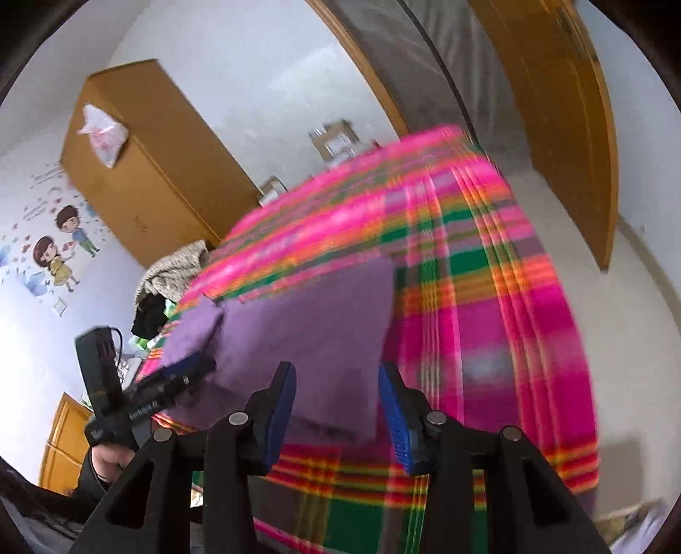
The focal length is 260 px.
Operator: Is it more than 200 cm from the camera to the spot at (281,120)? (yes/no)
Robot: No
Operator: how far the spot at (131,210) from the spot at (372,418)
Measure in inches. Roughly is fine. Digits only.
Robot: 66
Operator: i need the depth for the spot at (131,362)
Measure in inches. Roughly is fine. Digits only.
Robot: 41
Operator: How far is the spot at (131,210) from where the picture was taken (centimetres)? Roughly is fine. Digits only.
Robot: 112
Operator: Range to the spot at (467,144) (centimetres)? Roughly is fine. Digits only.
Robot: 38
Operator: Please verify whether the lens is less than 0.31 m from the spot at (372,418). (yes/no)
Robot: Yes
